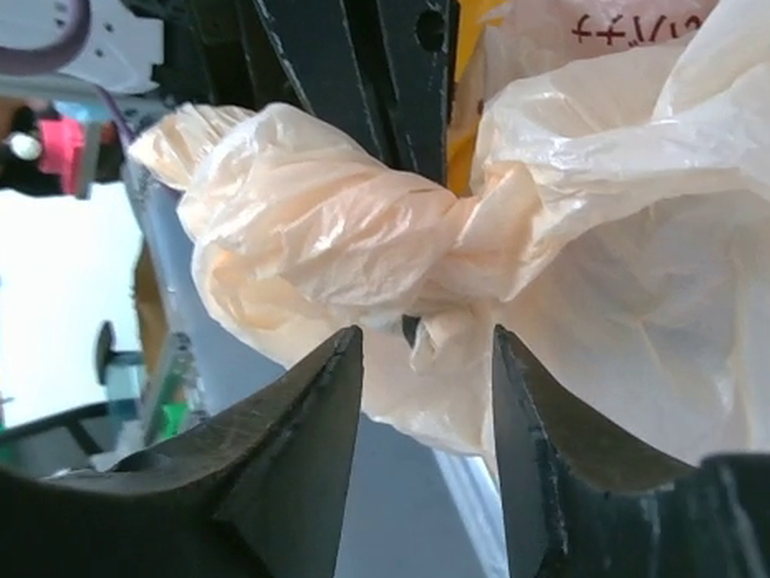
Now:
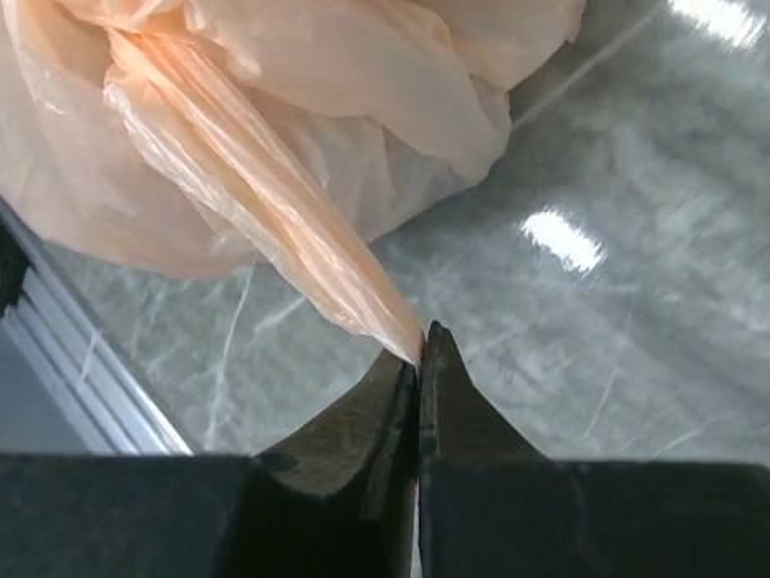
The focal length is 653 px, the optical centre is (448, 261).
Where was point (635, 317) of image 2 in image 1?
out of view
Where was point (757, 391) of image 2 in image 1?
out of view
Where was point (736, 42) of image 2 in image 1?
out of view
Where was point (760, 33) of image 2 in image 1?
out of view
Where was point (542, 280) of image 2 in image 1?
out of view
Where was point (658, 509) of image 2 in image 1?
on the gripper
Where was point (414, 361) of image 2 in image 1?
on the gripper
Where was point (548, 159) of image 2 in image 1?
out of view
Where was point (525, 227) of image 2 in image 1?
out of view
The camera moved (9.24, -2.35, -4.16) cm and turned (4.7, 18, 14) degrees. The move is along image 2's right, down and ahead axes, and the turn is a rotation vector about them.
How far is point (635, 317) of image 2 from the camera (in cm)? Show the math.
In image 1: out of view, so can't triangulate
Estimated depth: about 25.5 cm
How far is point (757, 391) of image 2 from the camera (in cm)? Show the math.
In image 1: out of view, so can't triangulate
Estimated depth: about 23.5 cm
